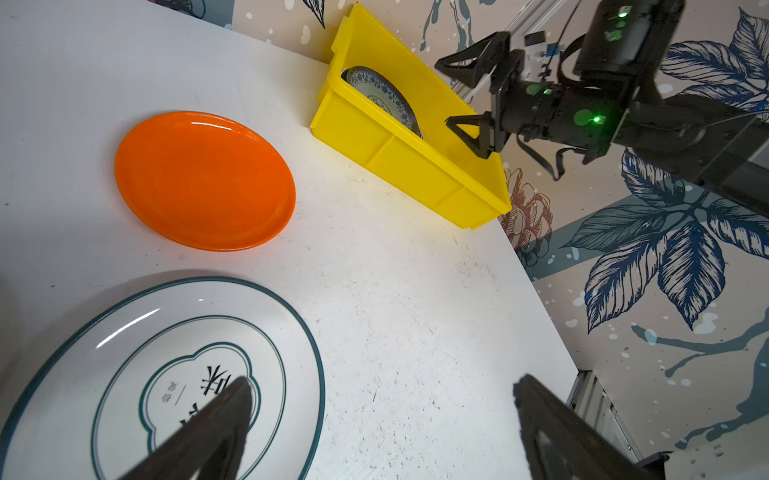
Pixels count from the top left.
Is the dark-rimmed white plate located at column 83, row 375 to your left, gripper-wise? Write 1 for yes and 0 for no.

1

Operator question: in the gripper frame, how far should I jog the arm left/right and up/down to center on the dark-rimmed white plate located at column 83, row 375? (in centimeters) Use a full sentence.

Aligning the claw with the dark-rimmed white plate located at column 83, row 375 in gripper coordinates takes 19.4 cm left and 6.7 cm down.

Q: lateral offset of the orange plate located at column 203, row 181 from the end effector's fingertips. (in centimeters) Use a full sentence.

In the left-right direction, the orange plate located at column 203, row 181 is displaced from the claw by 18.0 cm left.

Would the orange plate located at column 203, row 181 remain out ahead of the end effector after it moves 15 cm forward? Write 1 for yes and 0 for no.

1

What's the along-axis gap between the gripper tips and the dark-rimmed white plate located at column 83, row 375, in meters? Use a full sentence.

Along where the gripper points, the separation between its tips and the dark-rimmed white plate located at column 83, row 375 is 0.055 m.

